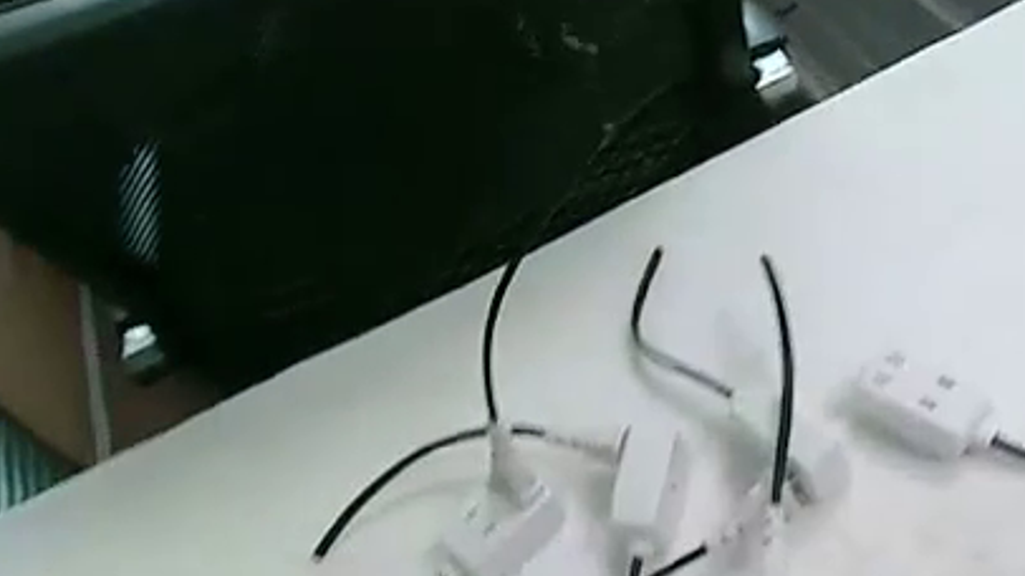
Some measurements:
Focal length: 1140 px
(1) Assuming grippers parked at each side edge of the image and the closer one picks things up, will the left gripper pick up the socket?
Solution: no
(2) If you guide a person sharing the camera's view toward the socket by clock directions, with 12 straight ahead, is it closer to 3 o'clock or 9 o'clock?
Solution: 3 o'clock
